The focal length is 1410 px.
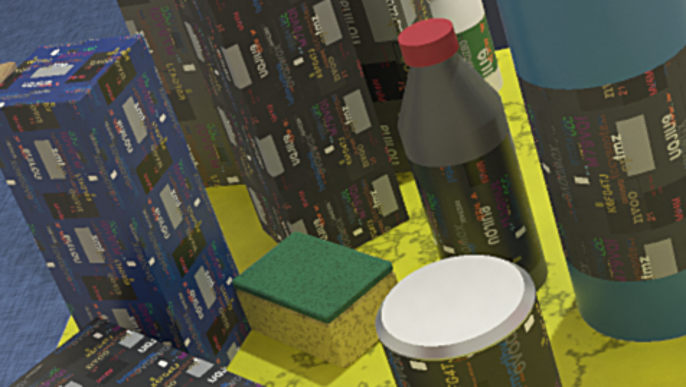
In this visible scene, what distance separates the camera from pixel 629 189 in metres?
0.701

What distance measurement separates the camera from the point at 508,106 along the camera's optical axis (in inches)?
39.83

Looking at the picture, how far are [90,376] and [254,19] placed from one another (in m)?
0.229

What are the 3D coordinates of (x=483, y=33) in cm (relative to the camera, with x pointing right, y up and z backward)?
(10.0, 11.3, -101.2)

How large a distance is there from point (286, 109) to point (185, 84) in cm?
16.3

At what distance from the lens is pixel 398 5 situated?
910 millimetres

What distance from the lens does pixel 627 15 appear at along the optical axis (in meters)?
0.655

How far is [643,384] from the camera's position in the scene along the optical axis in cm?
72.4

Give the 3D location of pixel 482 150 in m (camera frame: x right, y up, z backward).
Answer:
(0.074, 0.023, -0.762)

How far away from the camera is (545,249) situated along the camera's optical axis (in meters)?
0.849

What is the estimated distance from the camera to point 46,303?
2.295m

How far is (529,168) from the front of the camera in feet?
3.058
